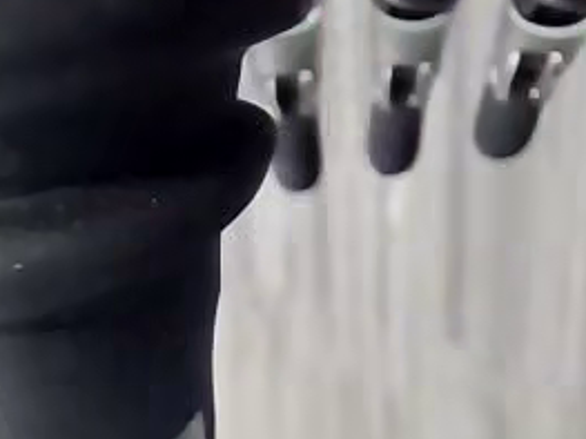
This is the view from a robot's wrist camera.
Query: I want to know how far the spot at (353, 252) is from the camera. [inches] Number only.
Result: 35.8
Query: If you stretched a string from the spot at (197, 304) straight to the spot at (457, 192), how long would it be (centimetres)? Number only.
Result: 72.2
